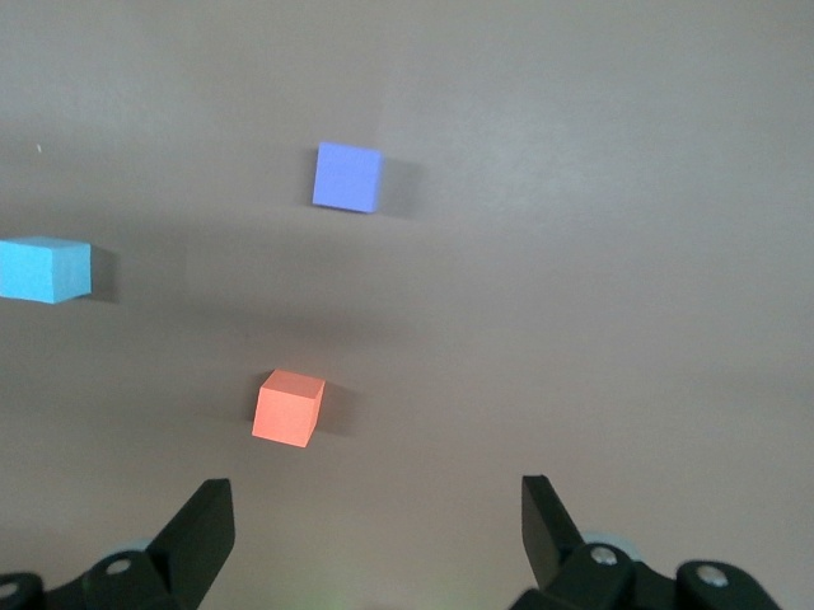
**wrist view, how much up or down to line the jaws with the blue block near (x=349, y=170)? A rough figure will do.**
Up by 6 in.

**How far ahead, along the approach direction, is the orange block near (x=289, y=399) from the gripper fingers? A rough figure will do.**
15 in.

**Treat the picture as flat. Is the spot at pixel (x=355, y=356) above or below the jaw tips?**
Above.

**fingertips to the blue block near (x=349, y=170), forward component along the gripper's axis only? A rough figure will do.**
13 in.

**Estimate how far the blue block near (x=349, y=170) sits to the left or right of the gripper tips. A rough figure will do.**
Left by 2 in.

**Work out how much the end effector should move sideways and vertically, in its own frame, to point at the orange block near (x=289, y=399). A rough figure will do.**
Left by 5 in and down by 3 in.

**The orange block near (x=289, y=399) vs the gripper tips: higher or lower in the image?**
Higher.

